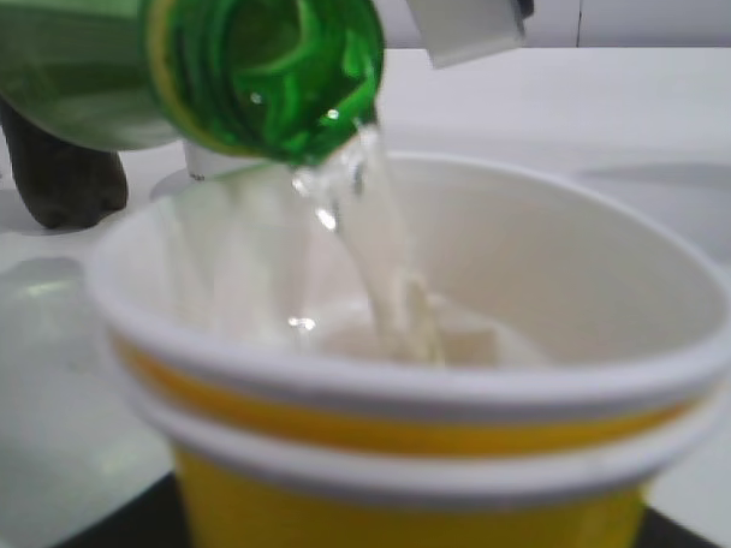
pixel column 110, row 177 distance from lens ... 36.7cm
depth reading for pixel column 558, row 108 ... 47.4cm
depth to pixel column 655, row 152 ... 39.1cm
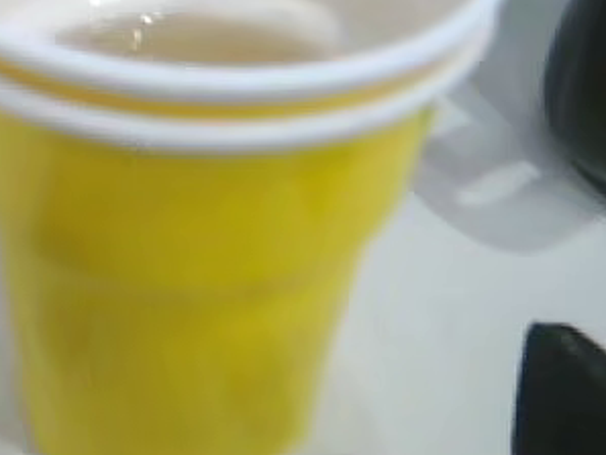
the yellow cup at pixel column 188, row 129 distance from lens ... 9.3cm
depth reading for pixel column 549, row 205 ... 21.1cm
depth to pixel column 45, row 321 ... 12.2cm
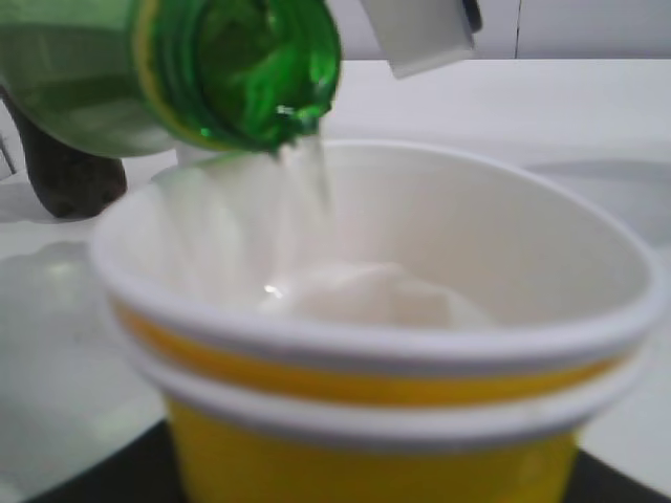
pixel column 624, row 203 distance from lens ... 32.5cm
depth reading for pixel column 540, row 102 ... 49.1cm
depth to pixel column 35, row 172 ... 34.9cm
